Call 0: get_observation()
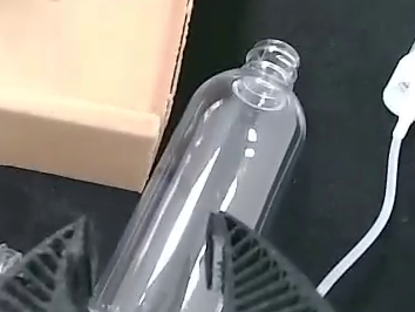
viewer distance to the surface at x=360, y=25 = 23 centimeters.
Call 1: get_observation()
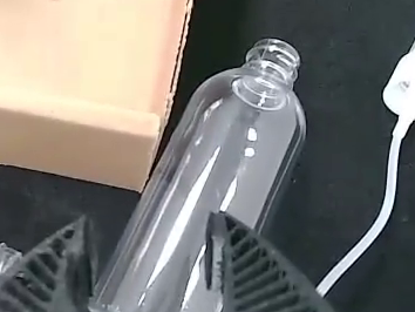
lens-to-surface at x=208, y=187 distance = 16 centimeters.
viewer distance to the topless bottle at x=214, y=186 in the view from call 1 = 16 centimeters.
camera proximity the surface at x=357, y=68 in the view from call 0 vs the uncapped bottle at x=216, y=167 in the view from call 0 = The uncapped bottle at x=216, y=167 in the view from call 0.
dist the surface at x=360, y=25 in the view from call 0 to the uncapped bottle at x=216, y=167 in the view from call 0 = 11 centimeters.
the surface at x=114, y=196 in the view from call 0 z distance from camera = 19 centimeters.
